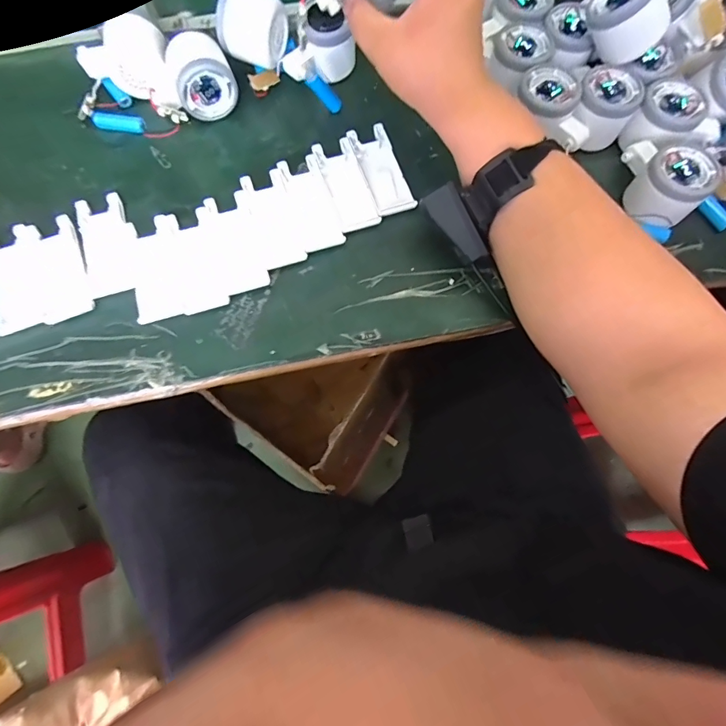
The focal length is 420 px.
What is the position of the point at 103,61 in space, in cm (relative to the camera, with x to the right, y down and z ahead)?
(-25.8, -30.0, 41.4)

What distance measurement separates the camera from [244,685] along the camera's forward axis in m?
0.063

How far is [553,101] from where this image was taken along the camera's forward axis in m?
0.392

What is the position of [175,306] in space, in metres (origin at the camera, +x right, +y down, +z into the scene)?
(-0.164, -0.050, 0.364)

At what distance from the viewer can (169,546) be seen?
1.500 feet

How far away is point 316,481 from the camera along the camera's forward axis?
0.523m

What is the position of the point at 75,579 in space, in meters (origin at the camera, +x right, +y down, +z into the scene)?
(-0.583, 0.439, 0.843)

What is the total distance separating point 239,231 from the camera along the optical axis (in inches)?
15.59

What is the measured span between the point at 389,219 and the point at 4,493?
1.100 metres

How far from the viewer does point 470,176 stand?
1.135ft

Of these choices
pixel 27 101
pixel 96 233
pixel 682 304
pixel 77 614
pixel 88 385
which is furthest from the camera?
pixel 77 614

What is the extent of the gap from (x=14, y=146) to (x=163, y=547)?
44.8 cm

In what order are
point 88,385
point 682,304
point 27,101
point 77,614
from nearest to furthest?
1. point 682,304
2. point 88,385
3. point 27,101
4. point 77,614

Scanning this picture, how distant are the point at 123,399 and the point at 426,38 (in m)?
0.369

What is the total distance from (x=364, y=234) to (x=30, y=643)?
3.868 ft

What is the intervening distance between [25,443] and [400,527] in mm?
1034

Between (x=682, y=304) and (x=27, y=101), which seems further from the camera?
(x=27, y=101)

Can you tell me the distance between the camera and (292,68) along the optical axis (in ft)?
1.422

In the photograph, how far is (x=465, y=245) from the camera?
0.355 metres

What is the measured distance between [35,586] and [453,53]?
3.416ft

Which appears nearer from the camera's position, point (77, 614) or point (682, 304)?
point (682, 304)

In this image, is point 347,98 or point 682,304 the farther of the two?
point 347,98

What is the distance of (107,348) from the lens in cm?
36.2
